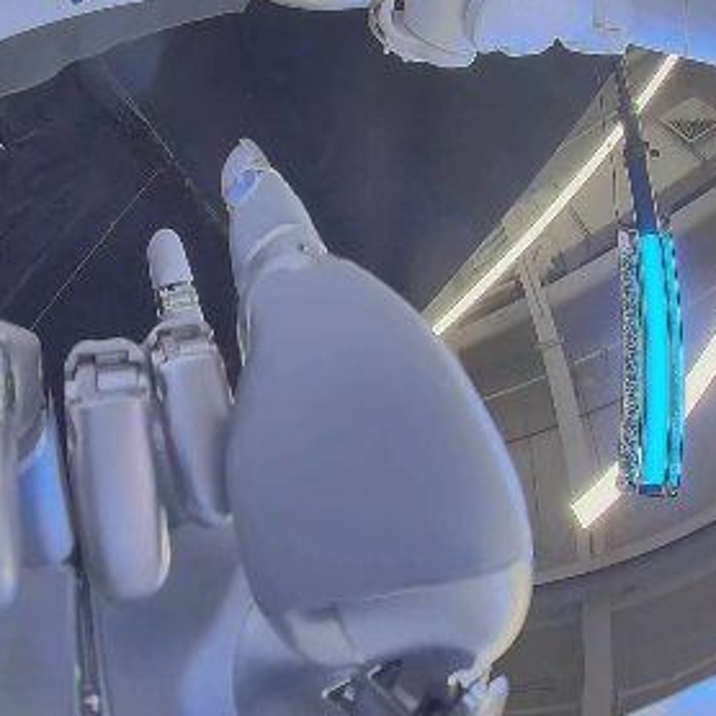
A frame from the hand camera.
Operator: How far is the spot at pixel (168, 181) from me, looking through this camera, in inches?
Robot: about 34.3 in
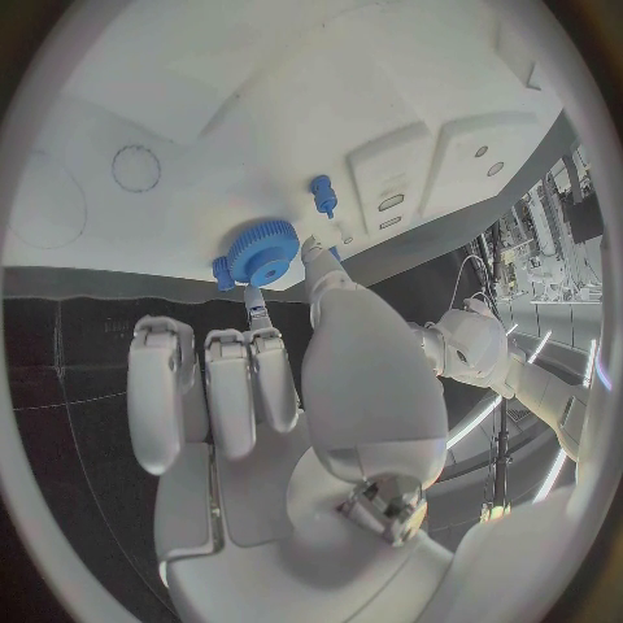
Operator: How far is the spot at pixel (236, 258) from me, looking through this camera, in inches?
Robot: about 4.8 in
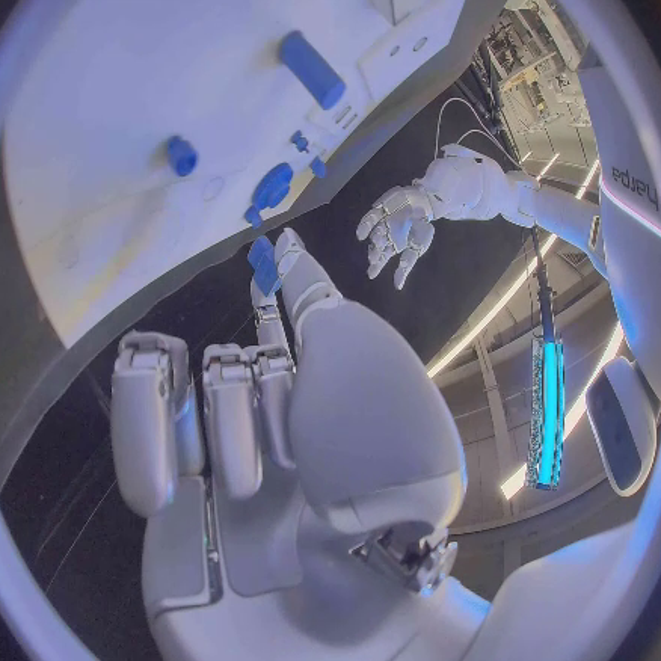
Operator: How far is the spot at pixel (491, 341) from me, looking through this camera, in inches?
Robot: about 107.8 in
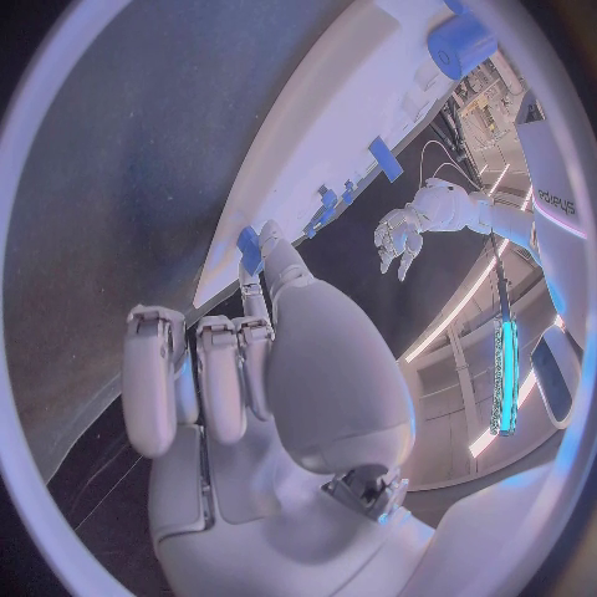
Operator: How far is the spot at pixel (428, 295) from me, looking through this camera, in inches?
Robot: about 44.7 in
